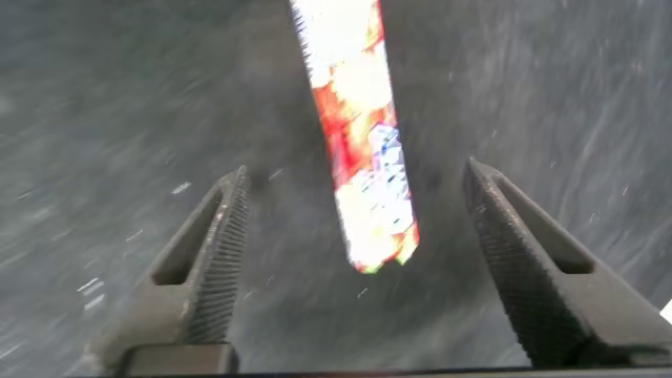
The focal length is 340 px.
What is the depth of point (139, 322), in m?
0.071
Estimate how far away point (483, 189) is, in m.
0.110
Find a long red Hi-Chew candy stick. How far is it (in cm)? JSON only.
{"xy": [339, 24], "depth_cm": 13.2}
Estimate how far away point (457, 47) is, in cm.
17.9
